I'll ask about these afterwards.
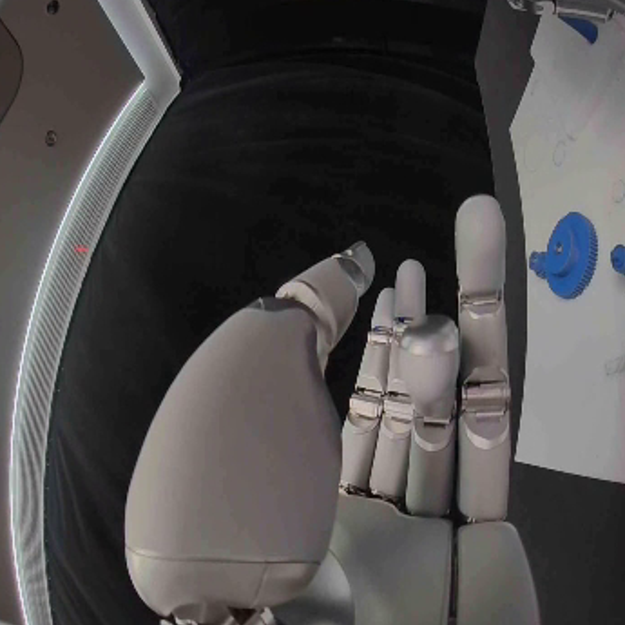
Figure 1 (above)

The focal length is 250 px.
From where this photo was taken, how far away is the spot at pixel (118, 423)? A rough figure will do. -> About 26in
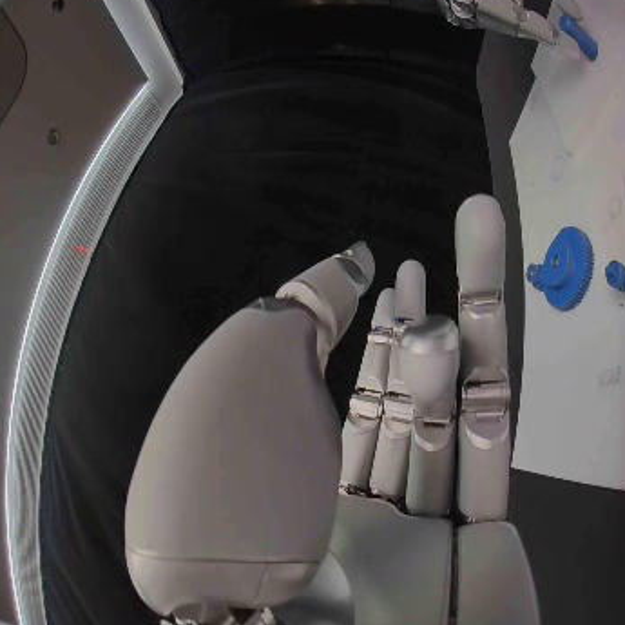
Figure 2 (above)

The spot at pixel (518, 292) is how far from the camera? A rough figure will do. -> About 10in
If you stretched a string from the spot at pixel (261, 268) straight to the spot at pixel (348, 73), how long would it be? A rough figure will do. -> About 30in
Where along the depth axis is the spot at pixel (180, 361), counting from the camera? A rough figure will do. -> About 26in
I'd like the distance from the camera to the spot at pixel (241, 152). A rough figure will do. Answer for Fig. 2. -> About 32in
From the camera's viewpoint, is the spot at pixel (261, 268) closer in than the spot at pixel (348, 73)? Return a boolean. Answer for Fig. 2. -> True
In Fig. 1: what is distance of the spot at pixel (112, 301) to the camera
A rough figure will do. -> About 31in
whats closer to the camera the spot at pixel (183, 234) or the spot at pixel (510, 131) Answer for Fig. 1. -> The spot at pixel (510, 131)
